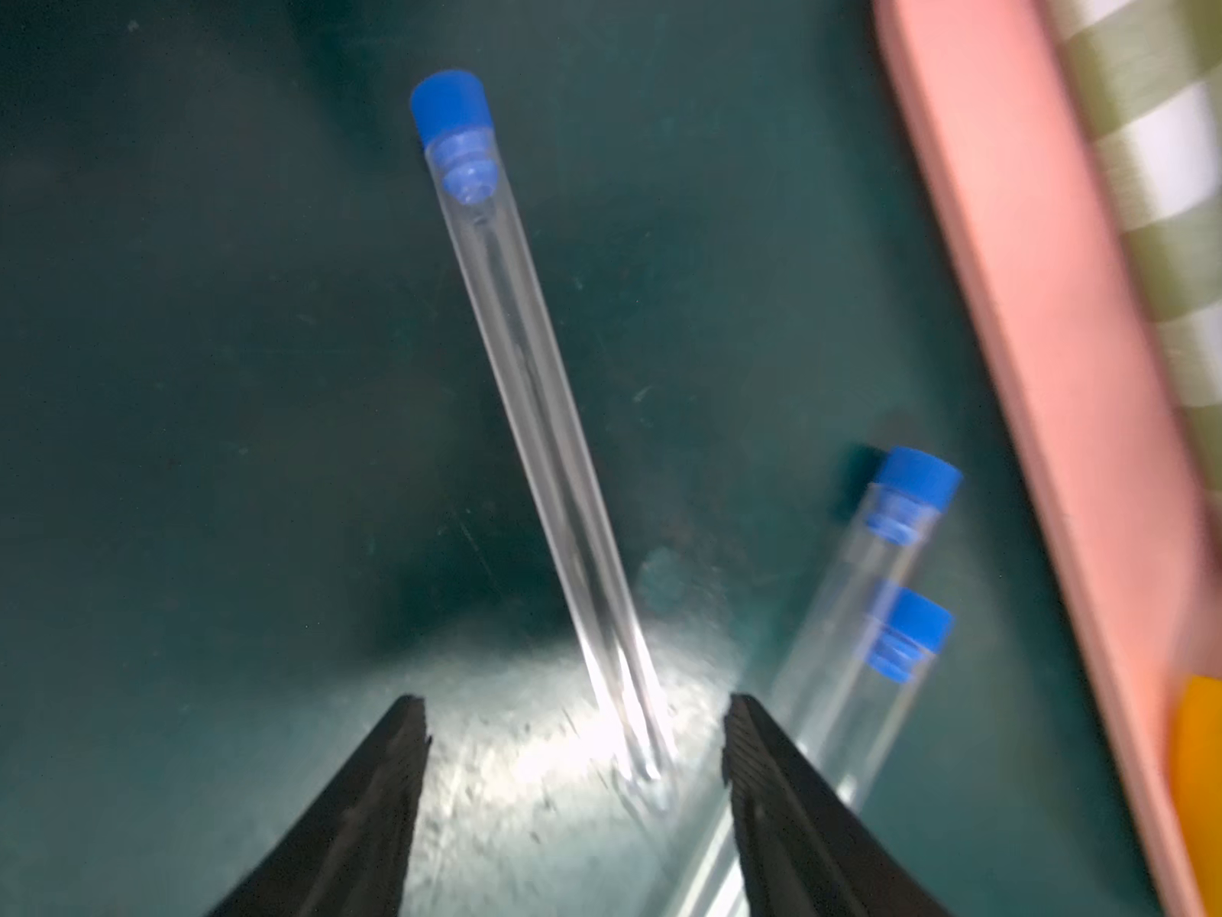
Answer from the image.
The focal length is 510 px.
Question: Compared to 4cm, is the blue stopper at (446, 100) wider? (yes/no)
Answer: no

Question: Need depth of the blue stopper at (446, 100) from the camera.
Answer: 10.5cm

